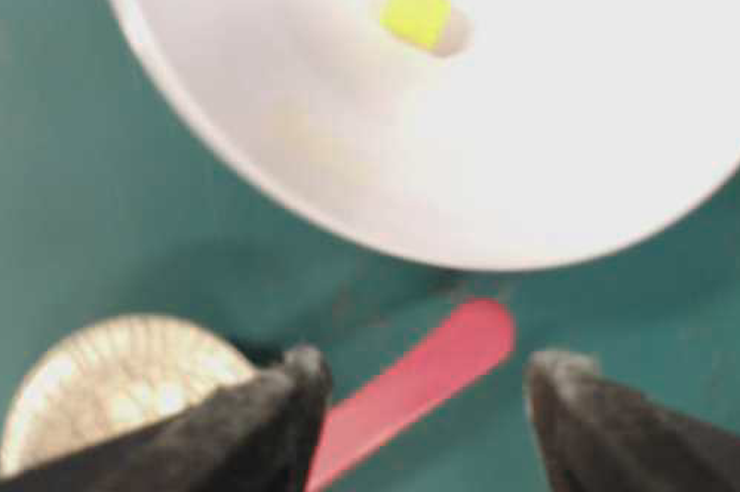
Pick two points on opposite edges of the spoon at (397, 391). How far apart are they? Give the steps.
Actual span ≈ 1.4 cm
Opposite edges: (383, 373), (419, 418)
Span in pixels = √((419 - 383)² + (418 - 373)²) = 58 px
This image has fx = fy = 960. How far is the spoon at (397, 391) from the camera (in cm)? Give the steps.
Distance = focal length × actual span / span in pixels = 960 × 1.4 / 58 = 23.2 cm
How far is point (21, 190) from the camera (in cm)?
24.2
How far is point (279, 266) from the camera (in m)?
0.256
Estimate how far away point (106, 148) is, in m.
0.247
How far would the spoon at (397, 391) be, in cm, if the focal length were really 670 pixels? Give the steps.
Distance = focal length × actual span / span in pixels = 670 × 1.4 / 58 = 16.2 cm
